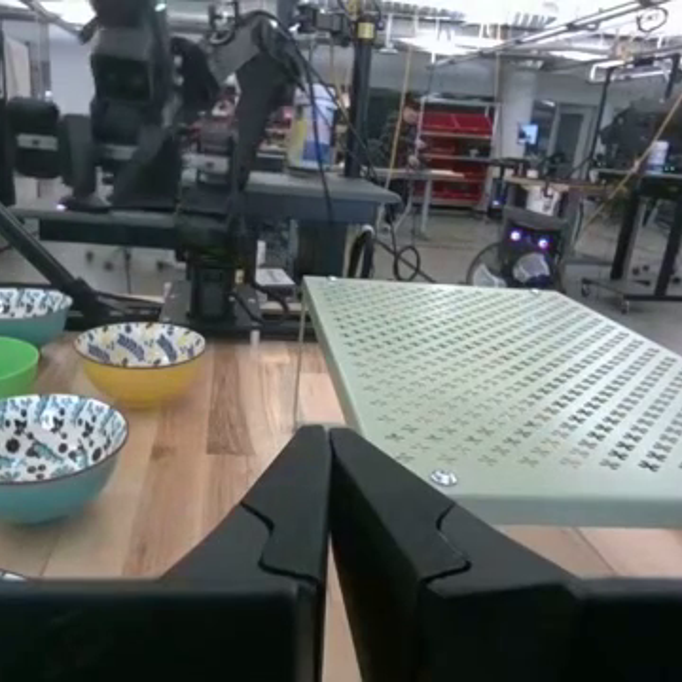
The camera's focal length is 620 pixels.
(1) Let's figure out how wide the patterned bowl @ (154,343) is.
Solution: 10.2 cm
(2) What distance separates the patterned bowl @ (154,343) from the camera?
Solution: 62.8 cm
